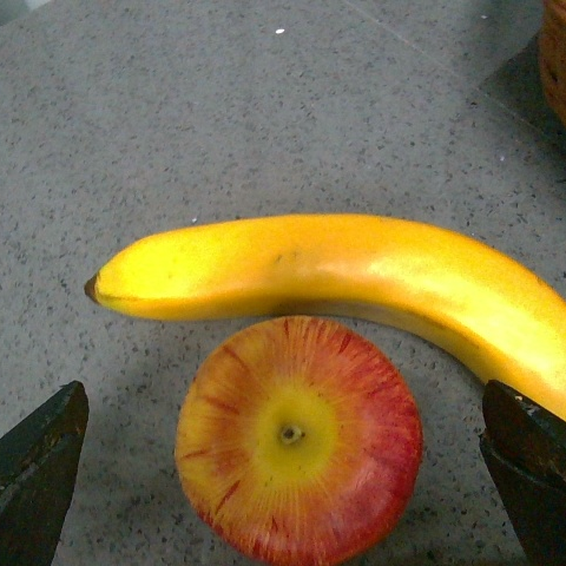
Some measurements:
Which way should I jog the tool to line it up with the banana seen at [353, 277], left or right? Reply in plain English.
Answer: For alignment with the banana seen at [353, 277], the direction of travel is right.
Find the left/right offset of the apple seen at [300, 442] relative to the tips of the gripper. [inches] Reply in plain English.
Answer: Taken left-right from the claw, the apple seen at [300, 442] is located 0.3 inches to the right.
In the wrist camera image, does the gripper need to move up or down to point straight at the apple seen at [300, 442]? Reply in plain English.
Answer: In image space, the end effector points at the apple seen at [300, 442] after moving down.
